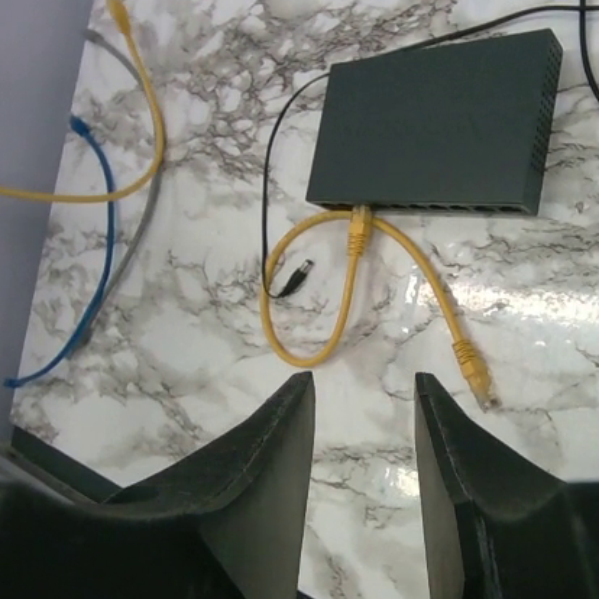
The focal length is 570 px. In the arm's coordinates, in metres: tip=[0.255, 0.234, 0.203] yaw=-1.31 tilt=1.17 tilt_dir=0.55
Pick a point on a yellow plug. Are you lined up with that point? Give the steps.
Yellow plug: pixel (473, 368)
Spot straight below the gripper: (572, 411)
Gap right in the picture ≈ -0.050 m
Gap up in the picture ≈ 0.026 m
Picture right, in the arm's axes = (cos(yaw), sin(yaw)) = (cos(-1.31), sin(-1.31)) = (0.258, -0.966)
Picture up, in the arm's axes = (-sin(yaw), cos(yaw)) = (0.966, 0.258)
Move = gap right × picture right + gap up × picture up = -0.050 × (0.258, -0.966) + 0.026 × (0.966, 0.258) = (0.012, 0.055) m
Target = tip + move = (0.255, 0.234) + (0.012, 0.055) = (0.267, 0.289) m
Distance to move = √(0.012² + 0.055²) = 0.056 m
Lined up (within 0.02 m)? 0.056 ≥ 0.02, so no
